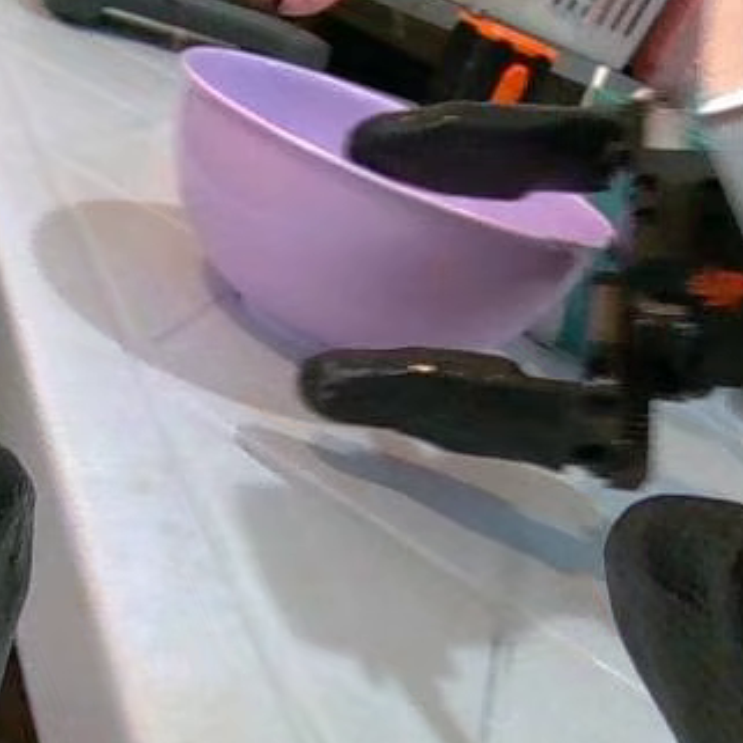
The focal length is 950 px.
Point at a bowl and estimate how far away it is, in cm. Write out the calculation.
Position in the image: (348, 255)
Edges: (179, 139), (546, 309)
Span in pixels = √((546 − 179)² + (309 − 139)²) = 404 px
Real span ≈ 11.9 cm
Distance from the camera = focal length × real span / span in pixels = 950 × 11.9 / 404 = 28.0 cm
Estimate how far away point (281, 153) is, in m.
0.248
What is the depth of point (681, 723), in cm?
8.8
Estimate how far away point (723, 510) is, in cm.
8.7
